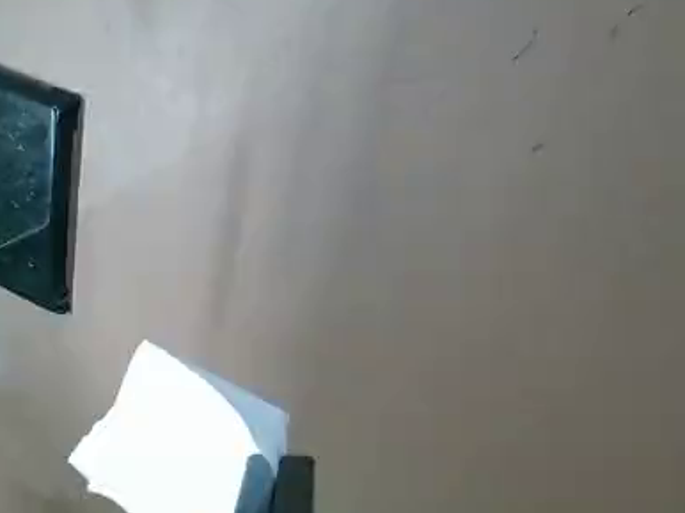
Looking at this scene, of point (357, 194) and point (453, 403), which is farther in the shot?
point (453, 403)

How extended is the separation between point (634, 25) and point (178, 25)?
291 millimetres

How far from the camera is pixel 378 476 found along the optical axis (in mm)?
561

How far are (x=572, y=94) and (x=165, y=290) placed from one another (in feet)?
1.146

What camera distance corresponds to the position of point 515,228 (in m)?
0.438

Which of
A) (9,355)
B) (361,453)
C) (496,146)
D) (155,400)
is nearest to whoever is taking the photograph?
(155,400)

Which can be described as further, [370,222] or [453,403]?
[453,403]

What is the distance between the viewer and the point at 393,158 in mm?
451

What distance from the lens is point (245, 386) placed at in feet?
1.894

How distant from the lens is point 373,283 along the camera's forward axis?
1.613ft

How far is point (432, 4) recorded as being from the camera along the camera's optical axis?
15.92 inches

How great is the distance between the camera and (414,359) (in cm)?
50.4

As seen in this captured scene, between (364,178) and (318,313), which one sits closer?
(364,178)

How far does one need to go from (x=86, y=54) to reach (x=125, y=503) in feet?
1.374

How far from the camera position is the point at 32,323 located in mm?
650

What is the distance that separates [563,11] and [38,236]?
17.61 inches

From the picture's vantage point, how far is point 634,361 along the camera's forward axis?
1.455 feet

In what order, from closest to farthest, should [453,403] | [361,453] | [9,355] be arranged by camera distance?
[453,403], [361,453], [9,355]

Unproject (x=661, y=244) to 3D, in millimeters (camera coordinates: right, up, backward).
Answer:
(188, 7, -409)

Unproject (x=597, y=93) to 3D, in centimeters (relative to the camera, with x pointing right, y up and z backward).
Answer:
(14.4, 9.3, -39.1)

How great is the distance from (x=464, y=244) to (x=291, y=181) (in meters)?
0.127

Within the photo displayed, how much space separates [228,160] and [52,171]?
15.6cm

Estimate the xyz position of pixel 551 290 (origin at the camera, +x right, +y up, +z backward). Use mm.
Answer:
(134, -22, -446)
